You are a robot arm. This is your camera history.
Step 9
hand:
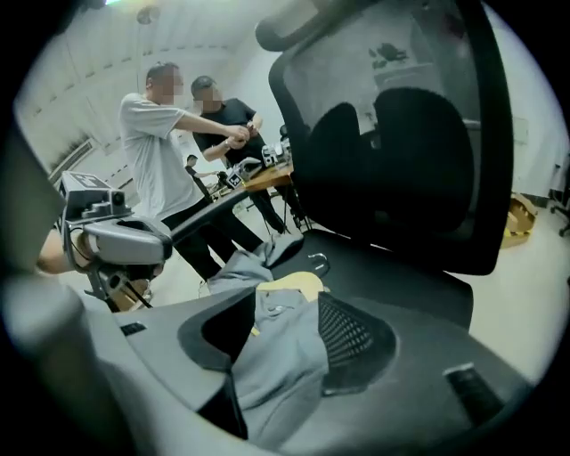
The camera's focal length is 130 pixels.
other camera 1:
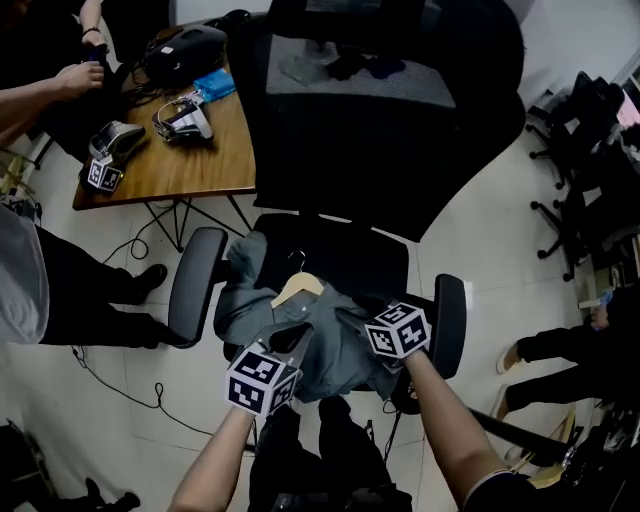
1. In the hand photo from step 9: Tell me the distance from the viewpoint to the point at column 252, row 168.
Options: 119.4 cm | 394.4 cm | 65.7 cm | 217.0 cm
65.7 cm
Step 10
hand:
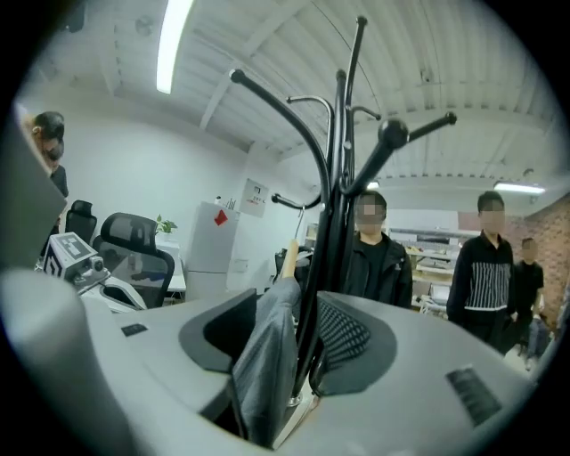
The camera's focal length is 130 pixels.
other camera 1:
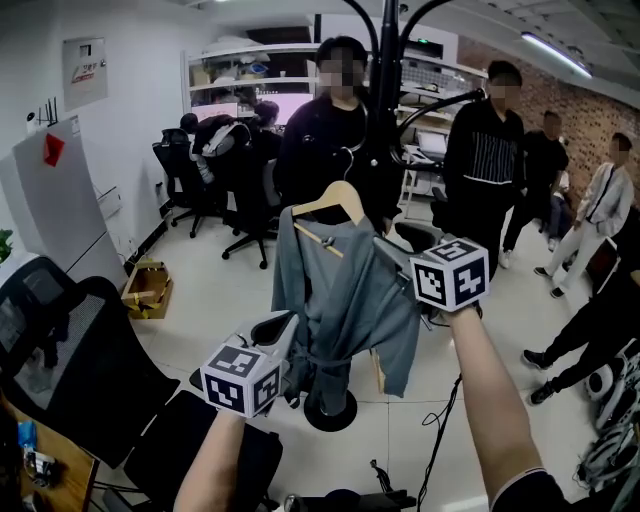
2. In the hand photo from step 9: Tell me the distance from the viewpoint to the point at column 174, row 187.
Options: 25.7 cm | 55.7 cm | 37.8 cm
55.7 cm
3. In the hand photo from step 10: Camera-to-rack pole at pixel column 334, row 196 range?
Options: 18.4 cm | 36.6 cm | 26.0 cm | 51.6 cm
18.4 cm
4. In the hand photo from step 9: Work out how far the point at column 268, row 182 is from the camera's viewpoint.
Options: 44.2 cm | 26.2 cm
44.2 cm
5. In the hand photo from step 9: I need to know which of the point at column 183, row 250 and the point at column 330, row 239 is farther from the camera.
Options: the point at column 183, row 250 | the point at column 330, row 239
the point at column 183, row 250
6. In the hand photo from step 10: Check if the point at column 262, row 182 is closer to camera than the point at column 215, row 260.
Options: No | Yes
No
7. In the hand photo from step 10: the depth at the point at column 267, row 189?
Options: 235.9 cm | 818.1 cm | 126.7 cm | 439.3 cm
235.9 cm
